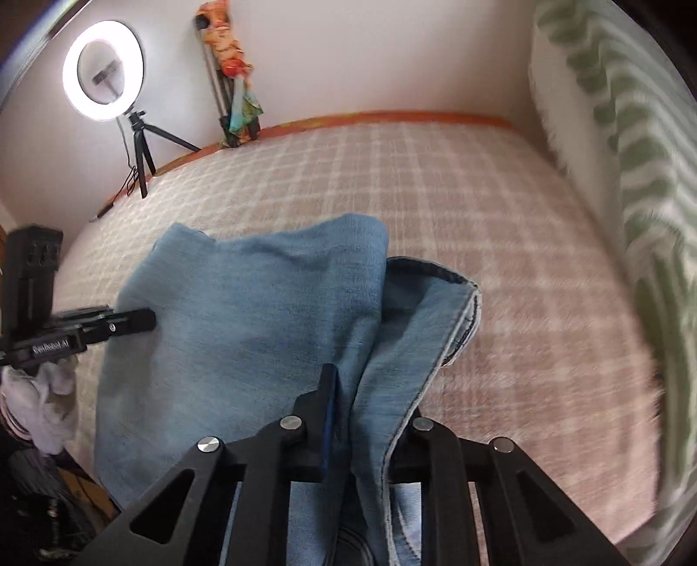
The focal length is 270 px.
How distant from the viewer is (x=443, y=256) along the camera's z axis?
0.220 metres

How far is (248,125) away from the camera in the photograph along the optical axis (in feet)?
1.315

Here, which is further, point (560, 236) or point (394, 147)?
point (394, 147)

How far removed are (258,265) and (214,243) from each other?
0.069 m

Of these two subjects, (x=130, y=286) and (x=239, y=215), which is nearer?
(x=130, y=286)

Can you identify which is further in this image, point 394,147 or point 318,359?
point 394,147

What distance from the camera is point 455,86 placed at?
346 millimetres

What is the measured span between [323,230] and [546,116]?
385mm

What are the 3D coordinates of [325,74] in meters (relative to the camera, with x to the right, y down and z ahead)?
(-0.045, -0.409, 0.357)

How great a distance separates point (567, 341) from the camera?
162 millimetres

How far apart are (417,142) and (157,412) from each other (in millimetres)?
428

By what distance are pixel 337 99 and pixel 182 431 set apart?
54.6cm

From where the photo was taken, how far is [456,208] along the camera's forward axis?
247 mm

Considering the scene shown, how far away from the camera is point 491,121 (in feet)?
1.173

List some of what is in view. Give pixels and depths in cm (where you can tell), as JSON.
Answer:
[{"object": "pants", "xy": [244, 314], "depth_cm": 17.9}, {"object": "bed", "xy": [500, 209], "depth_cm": 24.0}, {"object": "tripod", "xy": [104, 70]}]

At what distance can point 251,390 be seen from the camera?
0.150m

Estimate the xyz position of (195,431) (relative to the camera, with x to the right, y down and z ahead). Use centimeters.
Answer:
(-10.1, 8.6, 14.0)

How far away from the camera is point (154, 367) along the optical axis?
17.0 cm
